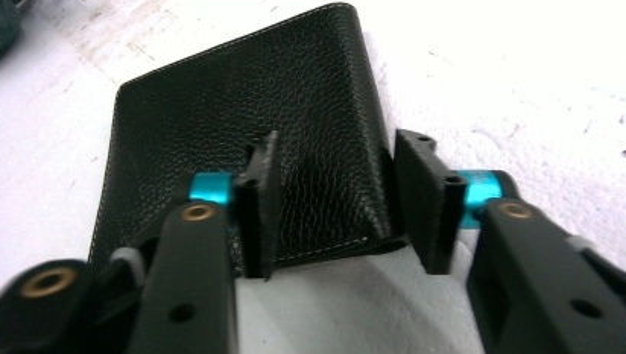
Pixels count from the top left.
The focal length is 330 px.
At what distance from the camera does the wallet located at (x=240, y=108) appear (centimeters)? 11.7 centimeters, roughly.
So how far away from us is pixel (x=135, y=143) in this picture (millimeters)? About 127 millimeters.
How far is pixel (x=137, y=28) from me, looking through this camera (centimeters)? 19.0 centimeters, roughly.
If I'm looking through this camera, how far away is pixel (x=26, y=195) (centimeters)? I'd say 15.2 centimeters.
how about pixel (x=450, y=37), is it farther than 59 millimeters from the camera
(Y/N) Y
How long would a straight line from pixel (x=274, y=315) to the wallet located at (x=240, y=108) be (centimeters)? It comes to 7.0 centimeters.
